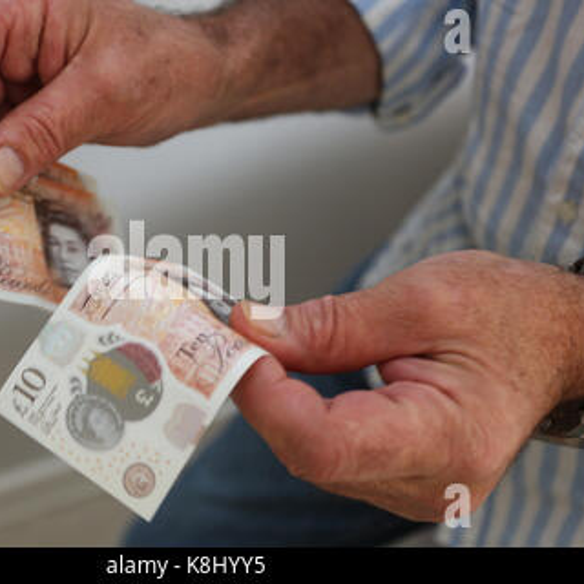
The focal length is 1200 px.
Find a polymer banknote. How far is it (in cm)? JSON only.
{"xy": [128, 375], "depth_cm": 42.7}
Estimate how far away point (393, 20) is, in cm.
56.9
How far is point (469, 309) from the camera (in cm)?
42.1
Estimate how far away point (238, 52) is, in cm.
54.2
